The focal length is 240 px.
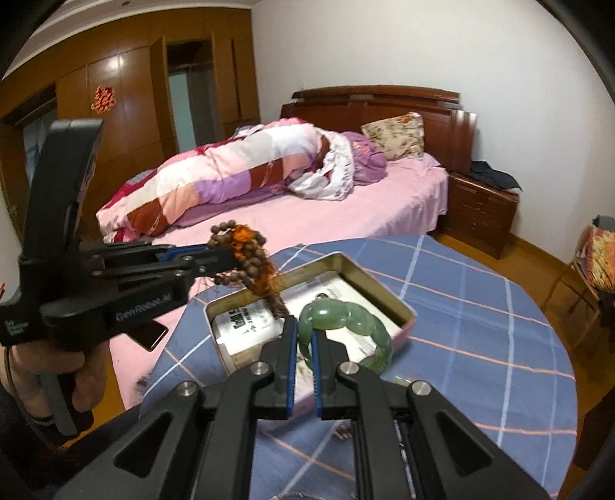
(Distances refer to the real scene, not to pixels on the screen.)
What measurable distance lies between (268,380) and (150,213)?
91.8 centimetres

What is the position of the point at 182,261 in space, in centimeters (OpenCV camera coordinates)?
(-7.2, -0.1, 13.2)

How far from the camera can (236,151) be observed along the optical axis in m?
0.864

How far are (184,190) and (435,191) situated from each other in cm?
127.8

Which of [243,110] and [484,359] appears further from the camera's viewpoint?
[243,110]

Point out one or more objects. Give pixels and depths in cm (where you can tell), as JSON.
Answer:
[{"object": "beads", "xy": [246, 262], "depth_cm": 17.7}, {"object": "green bangle", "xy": [346, 319]}, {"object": "blue checked cloth", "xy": [480, 319], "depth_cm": 24.8}]

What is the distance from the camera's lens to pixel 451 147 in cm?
125.4

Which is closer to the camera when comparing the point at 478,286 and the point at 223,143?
the point at 478,286

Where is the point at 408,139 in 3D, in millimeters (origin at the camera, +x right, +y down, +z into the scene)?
(737, -836, 1326)

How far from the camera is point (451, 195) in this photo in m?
1.314

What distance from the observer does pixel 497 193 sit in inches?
41.21

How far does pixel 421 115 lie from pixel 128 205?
1.876 m

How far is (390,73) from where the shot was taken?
4.605 feet

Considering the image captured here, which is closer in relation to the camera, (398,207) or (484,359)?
(484,359)

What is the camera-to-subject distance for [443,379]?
20.1 cm

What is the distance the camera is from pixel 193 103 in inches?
101.89

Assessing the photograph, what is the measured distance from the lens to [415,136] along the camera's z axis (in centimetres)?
132.4
